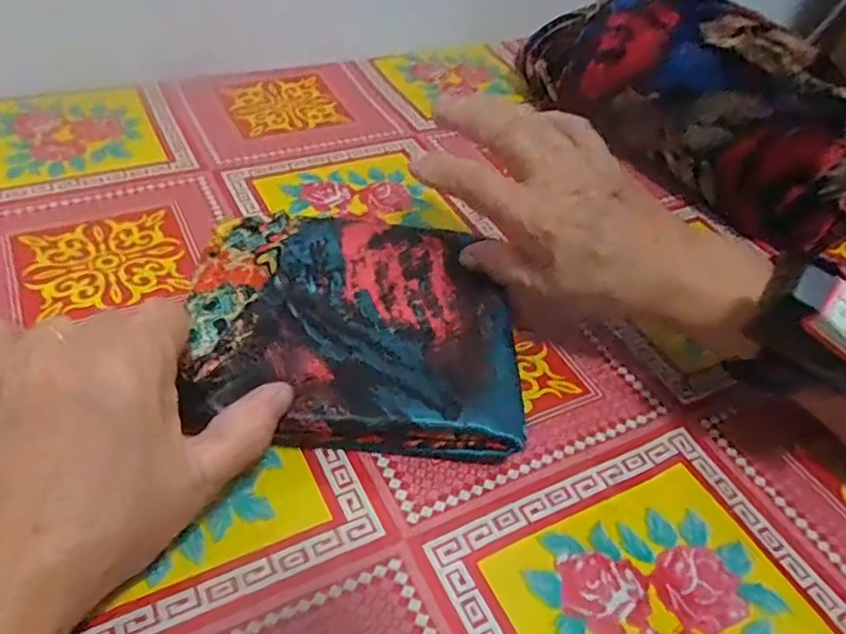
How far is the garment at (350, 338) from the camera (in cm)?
31.9
